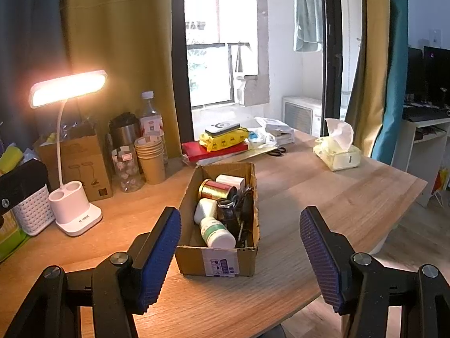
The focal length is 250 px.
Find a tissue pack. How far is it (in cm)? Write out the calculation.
Pixel: (339, 152)
Edge pixels: (329, 169), (350, 125)
Apparent size = sqrt((350 - 329)**2 + (169 - 125)**2) = 49 px
Physical size ~ 12.5 cm
Distance from the camera = focal length * physical size / apparent size = 250 * 12.5 / 49 = 63.8 cm
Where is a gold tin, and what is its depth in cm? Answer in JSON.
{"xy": [216, 190], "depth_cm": 46.7}
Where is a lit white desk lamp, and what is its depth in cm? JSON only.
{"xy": [75, 212], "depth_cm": 43.6}
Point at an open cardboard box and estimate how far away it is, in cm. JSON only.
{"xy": [218, 260], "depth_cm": 31.5}
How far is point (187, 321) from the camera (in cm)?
25.8
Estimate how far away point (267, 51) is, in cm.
246.3
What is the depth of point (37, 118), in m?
0.48
